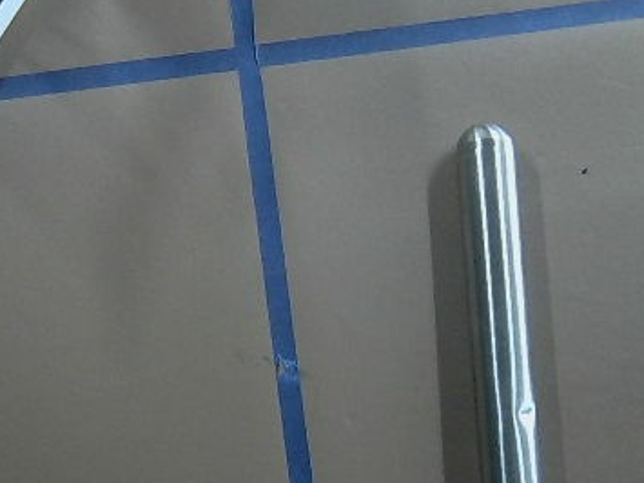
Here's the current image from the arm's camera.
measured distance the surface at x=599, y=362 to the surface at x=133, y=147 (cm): 21.9
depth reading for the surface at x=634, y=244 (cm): 36.3
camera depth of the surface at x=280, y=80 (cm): 36.3
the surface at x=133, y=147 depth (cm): 36.1
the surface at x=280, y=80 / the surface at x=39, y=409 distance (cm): 17.4
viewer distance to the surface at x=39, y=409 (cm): 35.4
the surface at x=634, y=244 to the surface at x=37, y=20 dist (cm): 27.2
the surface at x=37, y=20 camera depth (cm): 36.2
